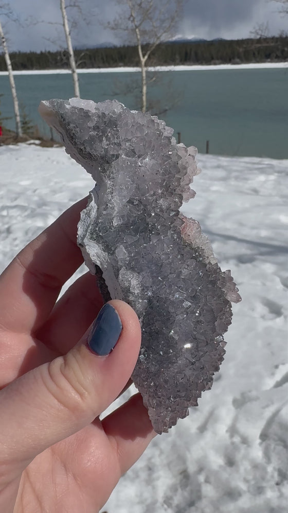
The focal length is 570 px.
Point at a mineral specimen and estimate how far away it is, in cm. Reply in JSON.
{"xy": [150, 248], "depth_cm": 18.2}
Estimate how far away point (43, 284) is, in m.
0.223
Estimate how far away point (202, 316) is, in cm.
18.5
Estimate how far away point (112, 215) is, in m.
0.183
